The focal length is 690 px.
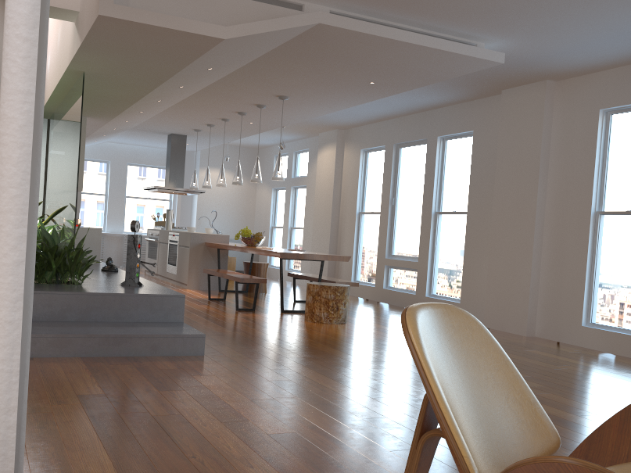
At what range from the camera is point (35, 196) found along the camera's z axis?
1.87 meters

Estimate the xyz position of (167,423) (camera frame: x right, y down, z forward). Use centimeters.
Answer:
(-68, 86, 315)

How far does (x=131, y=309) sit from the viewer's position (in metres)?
5.27

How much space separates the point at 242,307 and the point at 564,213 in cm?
374

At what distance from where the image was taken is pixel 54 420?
3077 millimetres

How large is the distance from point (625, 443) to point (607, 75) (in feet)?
18.5

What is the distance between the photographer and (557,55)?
21.0 feet

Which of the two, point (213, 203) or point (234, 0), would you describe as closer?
point (234, 0)

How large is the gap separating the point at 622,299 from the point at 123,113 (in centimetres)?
620

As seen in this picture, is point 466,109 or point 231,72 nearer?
point 231,72

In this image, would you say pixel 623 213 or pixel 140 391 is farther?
pixel 623 213

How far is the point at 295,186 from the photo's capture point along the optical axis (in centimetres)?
1334

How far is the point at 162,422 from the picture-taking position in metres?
3.16

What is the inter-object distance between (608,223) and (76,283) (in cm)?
495

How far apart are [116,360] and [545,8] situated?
13.0 ft

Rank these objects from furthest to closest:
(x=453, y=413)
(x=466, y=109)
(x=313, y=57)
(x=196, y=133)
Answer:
(x=196, y=133), (x=466, y=109), (x=313, y=57), (x=453, y=413)

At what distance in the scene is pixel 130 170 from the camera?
48.0 ft

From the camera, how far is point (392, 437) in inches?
125

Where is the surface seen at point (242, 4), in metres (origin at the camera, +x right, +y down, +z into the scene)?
(-0.55, -1.72, 5.20)

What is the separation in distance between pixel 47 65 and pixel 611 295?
6882mm

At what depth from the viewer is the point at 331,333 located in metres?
6.52

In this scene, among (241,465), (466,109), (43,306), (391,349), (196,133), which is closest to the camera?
(241,465)

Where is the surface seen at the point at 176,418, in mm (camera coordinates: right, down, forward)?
(-656, 859, 3240)
